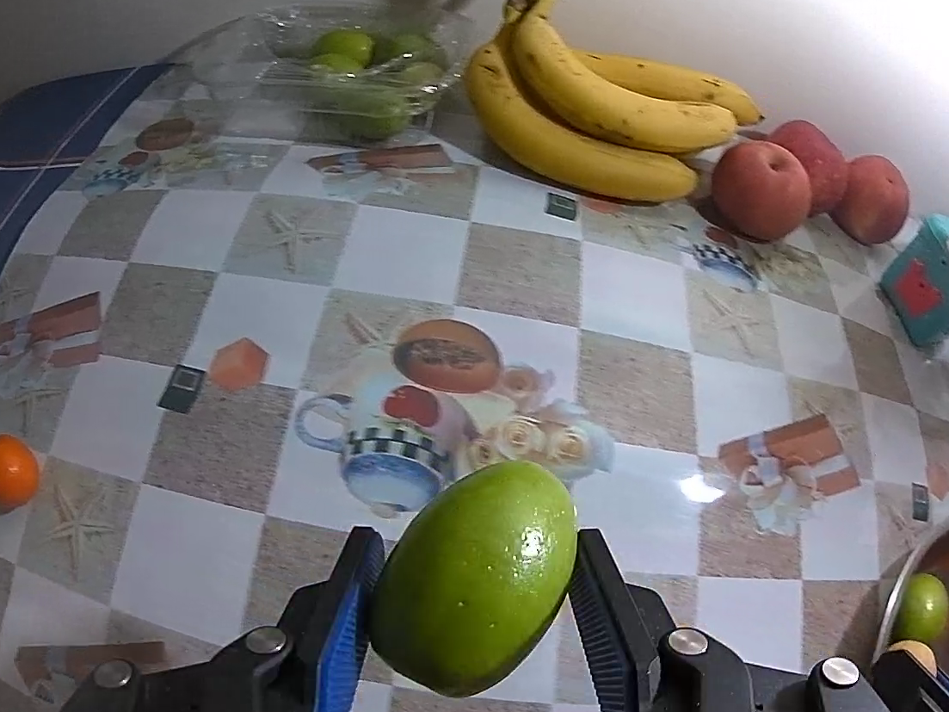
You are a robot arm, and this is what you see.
Q1. How far should the jaws open to grab the green fruit at [471, 585]? (in m) Return JSON.
A1. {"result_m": 0.034}

Q2. How far is the green fruit at [471, 585] from where the picture was taken? (in m) Return JSON.
A2. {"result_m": 0.091}

